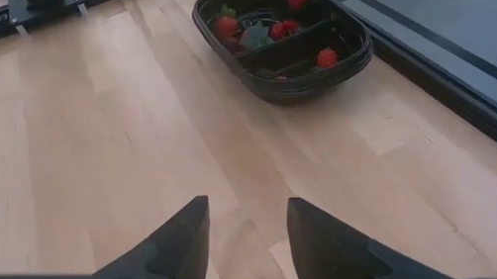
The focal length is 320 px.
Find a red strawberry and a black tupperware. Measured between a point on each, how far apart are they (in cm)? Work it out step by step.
Red strawberry: pixel (328, 56), depth ~ 37.5 cm
Black tupperware: pixel (332, 30), depth ~ 38.9 cm
Offset in the image plane ~ 3.9 cm
Depth offset = 38.9 - 37.5 = 1.4 cm
Distance = sqrt(offset in the image plane**2 + depth offset**2) = sqrt(3.9**2 + 1.4**2) = 4.1 cm
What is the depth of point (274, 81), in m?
0.320
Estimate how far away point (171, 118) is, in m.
0.376
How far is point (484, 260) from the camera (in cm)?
23.6
